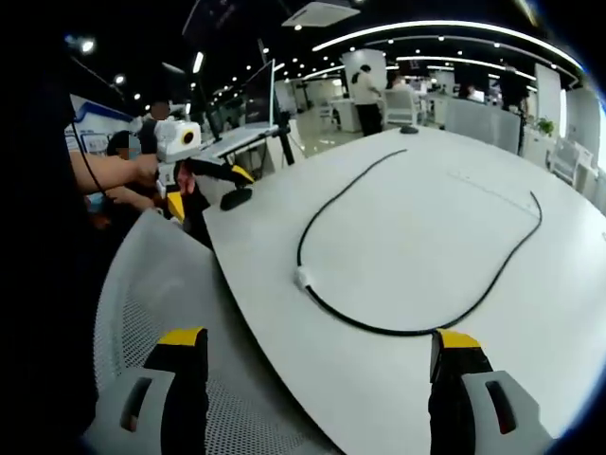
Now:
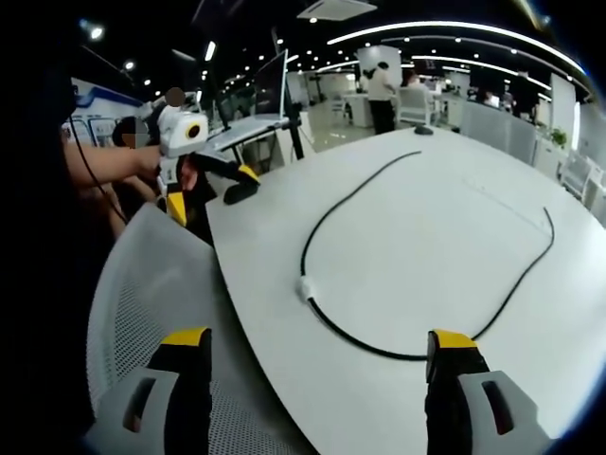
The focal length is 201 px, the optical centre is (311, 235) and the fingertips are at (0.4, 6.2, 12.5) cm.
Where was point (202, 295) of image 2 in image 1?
[205, 296]
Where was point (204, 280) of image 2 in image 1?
[206, 282]
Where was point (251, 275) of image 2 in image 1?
[251, 271]
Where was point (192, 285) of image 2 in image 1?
[195, 288]
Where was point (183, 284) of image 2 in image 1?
[186, 288]
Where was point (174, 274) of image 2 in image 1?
[177, 278]
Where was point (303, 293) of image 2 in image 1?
[301, 281]
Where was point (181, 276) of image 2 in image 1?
[183, 280]
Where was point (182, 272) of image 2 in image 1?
[184, 276]
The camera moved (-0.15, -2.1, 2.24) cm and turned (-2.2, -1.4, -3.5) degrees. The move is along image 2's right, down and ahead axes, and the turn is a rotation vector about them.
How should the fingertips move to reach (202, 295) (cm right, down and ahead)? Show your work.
Same point in image 1: (205, 296)
Lens distortion: too large to triangulate
Depth: about 26.6 cm
Right of the camera: about -16.9 cm
Down from the camera: about 9.2 cm
From the fingertips = (right, down, depth) - fingertips = (-16.9, 9.2, 26.6) - (0.4, 6.2, 12.5) = (-17.3, 3.0, 14.1) cm
Between the fingers? no
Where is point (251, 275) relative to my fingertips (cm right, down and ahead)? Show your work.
Same point in image 1: (251, 271)
Lens distortion: small
Without the rotation = (251, 271) rotated by (2.2, 1.4, 3.5) degrees = (255, 259)
Disparity in y = 259 - 275 = -16 px
Pixels from centre = 259 - 235 = 24 px
Depth = (focal length * move down - pixels from centre * move ahead) / disparity = (201 * (-2.1) - 24 * 2.24) / (-16) = (-422.1 - 53.76) / (-16) = -475.86 / (-16) = 29.7 cm
Right of the camera: about -9.4 cm
Down from the camera: about 6.2 cm
From the fingertips = (right, down, depth) - fingertips = (-9.4, 6.2, 29.7) - (0.4, 6.2, 12.5) = (-9.8, 0.0, 17.2) cm
Between the fingers? no
